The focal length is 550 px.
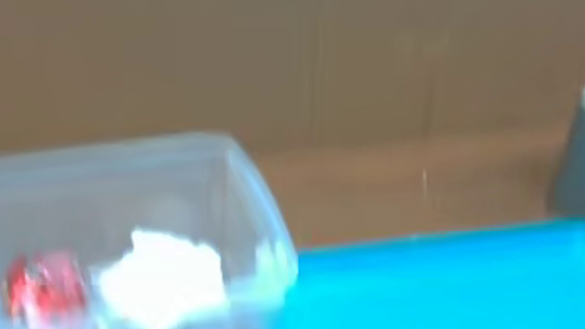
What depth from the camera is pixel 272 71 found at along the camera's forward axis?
23.85 inches

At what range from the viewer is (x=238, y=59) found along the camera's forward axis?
591 mm

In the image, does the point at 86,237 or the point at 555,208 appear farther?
the point at 555,208

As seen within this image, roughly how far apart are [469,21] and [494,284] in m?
0.340

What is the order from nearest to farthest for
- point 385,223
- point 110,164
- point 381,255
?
point 110,164
point 381,255
point 385,223

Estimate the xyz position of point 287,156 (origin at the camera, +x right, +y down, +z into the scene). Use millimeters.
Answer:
(-8, -9, 631)

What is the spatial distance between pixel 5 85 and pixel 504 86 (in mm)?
562

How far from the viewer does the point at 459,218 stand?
504 mm

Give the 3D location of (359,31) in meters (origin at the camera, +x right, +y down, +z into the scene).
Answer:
(0.070, -0.141, 0.613)

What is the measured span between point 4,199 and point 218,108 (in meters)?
0.285

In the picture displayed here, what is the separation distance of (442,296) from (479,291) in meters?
0.028

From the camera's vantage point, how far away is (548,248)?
45.3cm

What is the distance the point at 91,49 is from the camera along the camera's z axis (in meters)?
0.548

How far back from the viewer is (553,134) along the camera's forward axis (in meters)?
0.698

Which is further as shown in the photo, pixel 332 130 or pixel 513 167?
pixel 332 130

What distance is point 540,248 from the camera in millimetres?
452

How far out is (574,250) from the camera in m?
0.452

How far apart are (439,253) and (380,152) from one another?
22.3 cm

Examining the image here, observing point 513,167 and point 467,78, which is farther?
point 467,78

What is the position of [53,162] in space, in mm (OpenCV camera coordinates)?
(-166, -2, 365)

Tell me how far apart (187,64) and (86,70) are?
0.343 feet

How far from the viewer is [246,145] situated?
63.3 cm

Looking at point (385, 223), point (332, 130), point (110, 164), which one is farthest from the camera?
point (332, 130)
